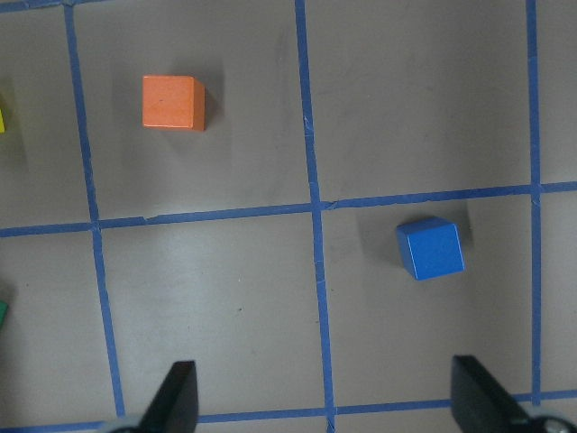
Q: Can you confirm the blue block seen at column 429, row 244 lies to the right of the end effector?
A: Yes.
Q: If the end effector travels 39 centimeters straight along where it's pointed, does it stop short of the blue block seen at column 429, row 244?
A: No.
